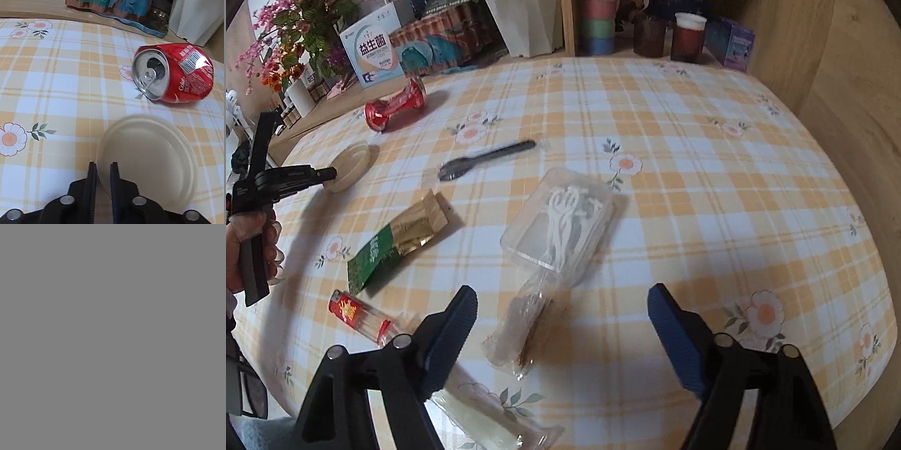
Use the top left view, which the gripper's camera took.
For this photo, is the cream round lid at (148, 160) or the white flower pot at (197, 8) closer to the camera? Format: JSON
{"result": "cream round lid"}

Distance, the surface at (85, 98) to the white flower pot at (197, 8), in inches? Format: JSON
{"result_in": 14.6}

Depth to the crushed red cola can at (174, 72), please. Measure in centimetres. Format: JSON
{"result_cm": 15.4}

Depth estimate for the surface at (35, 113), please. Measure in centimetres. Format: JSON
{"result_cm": 14.5}

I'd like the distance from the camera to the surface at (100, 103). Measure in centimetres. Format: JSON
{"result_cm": 17.1}

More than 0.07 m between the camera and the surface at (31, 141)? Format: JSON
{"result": true}

